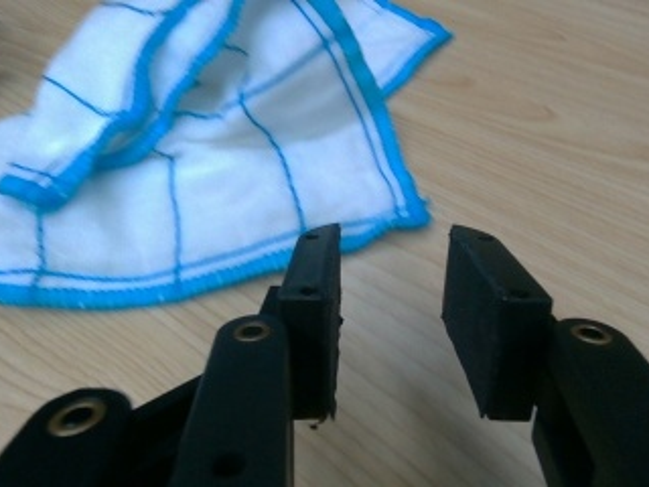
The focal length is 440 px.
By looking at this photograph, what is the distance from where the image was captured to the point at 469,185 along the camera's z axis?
0.175 metres

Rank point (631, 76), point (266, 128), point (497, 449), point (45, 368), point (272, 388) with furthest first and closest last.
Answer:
point (631, 76) > point (266, 128) > point (45, 368) > point (497, 449) > point (272, 388)

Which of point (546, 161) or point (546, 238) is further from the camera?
point (546, 161)

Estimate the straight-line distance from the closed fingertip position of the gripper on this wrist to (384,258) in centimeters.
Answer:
4.7

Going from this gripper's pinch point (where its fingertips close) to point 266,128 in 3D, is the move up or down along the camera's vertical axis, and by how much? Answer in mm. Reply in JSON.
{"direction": "up", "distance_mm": 53}

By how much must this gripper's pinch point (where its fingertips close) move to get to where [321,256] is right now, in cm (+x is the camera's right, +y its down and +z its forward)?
(-1.6, -0.4, -2.2)

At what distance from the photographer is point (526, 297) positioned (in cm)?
7.2

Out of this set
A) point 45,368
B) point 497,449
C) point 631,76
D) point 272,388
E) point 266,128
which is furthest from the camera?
point 631,76

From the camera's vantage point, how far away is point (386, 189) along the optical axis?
17.3cm

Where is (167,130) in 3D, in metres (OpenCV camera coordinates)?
(-0.062, -0.045, 0.179)

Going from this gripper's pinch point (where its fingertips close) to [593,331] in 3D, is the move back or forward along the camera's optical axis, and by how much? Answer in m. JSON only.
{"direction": "back", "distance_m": 0.043}

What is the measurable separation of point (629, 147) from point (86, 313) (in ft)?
0.734

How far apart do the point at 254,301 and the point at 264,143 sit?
0.067m

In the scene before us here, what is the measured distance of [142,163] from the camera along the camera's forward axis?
0.181 metres

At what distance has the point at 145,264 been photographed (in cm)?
16.2

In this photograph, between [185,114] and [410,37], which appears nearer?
[185,114]

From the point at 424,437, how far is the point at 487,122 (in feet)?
0.454

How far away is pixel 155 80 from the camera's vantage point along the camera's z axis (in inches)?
6.78

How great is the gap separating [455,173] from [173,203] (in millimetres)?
114

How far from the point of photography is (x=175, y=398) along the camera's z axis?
2.63 inches

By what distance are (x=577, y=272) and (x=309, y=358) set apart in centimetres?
11.7

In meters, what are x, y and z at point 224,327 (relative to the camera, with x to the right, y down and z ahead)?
(-0.016, 0.014, 0.073)

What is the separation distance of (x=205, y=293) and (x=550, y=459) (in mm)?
120

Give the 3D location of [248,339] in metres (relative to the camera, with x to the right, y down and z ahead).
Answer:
(-0.012, 0.015, 0.070)

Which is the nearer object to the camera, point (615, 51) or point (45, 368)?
point (45, 368)

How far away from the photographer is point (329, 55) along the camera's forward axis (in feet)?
0.558

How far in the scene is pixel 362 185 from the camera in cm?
17.6
